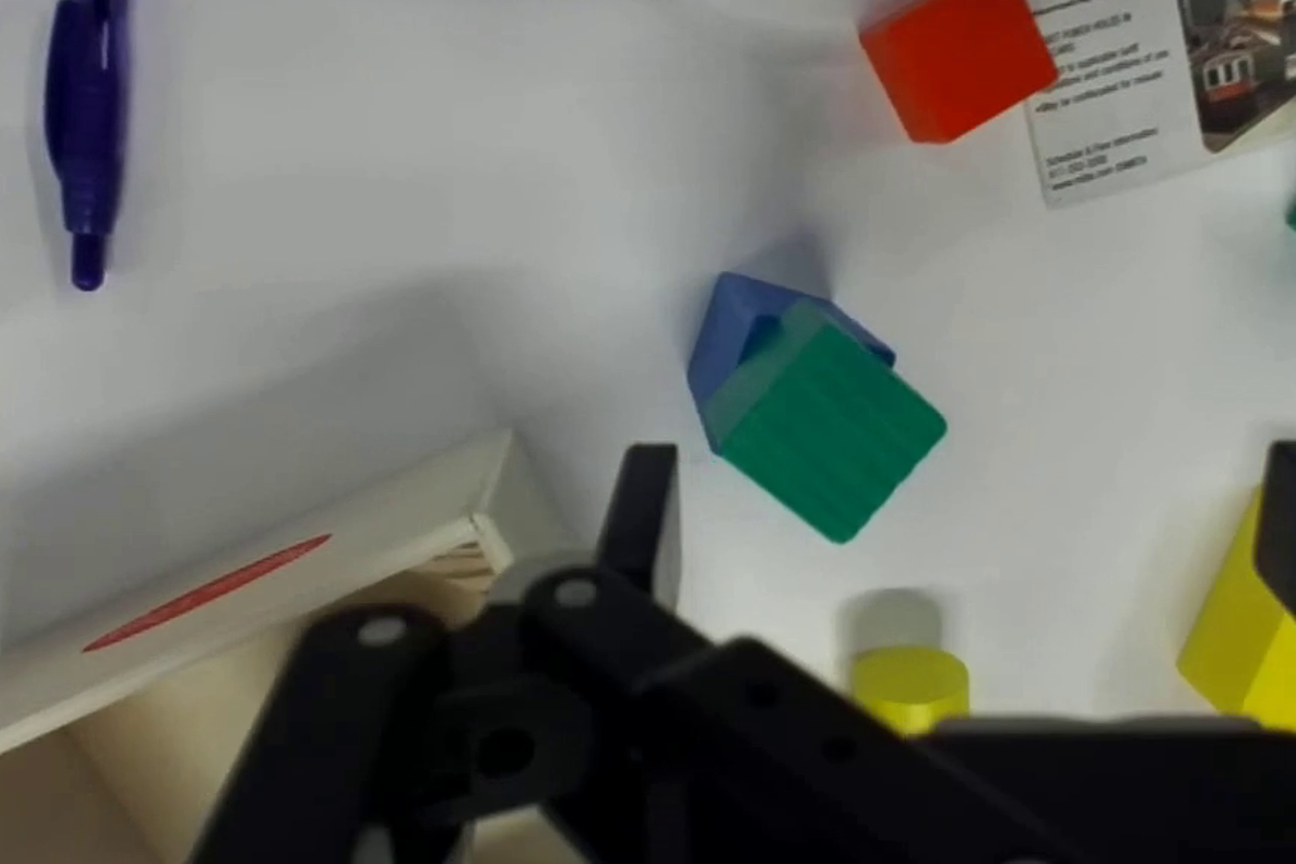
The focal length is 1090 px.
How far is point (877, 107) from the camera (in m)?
0.26
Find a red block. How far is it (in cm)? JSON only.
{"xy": [963, 61], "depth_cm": 23.3}
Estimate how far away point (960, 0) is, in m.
0.23
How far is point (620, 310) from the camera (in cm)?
26.2
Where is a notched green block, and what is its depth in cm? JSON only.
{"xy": [825, 429], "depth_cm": 18.1}
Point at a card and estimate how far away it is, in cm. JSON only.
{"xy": [1194, 31], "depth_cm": 26.9}
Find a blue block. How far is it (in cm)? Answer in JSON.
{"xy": [758, 313], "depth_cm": 21.8}
